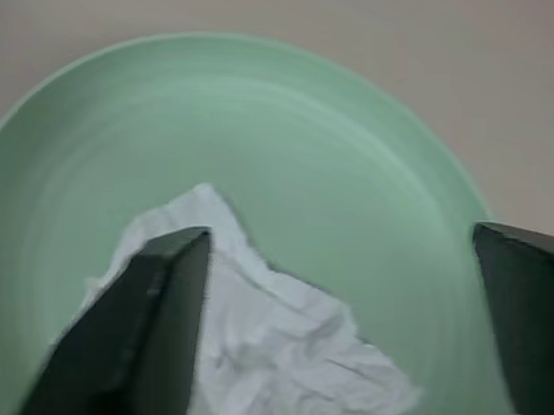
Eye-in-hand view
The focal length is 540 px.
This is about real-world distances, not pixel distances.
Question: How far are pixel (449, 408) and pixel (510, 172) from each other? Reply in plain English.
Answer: It's about 144 mm.

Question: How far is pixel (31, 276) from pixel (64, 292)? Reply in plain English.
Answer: roughly 11 mm

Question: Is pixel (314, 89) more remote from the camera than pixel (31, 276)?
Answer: Yes.

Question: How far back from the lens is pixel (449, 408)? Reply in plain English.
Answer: The camera is 195 mm from pixel (449, 408).

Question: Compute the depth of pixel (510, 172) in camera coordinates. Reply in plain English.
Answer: 286 mm.

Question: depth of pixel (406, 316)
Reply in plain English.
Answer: Its depth is about 211 mm.

